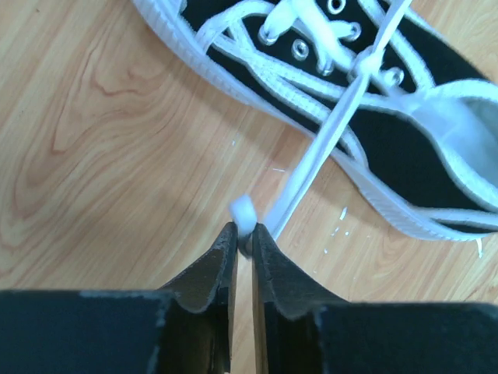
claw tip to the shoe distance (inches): 3.7
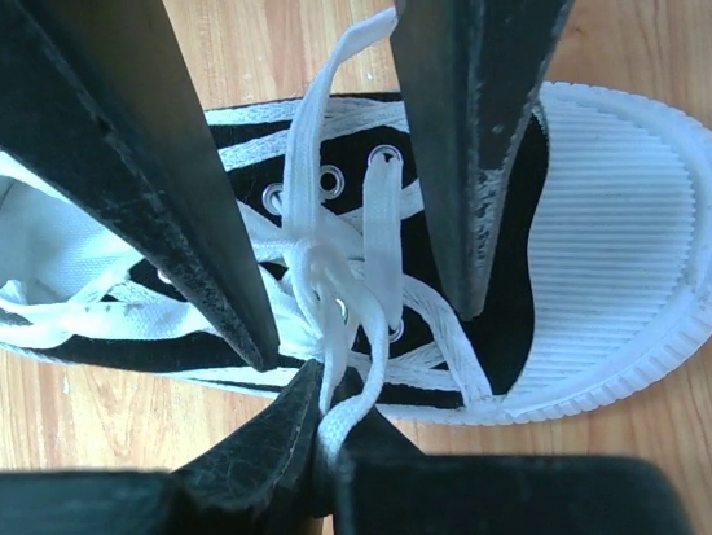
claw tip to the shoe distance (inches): 3.2
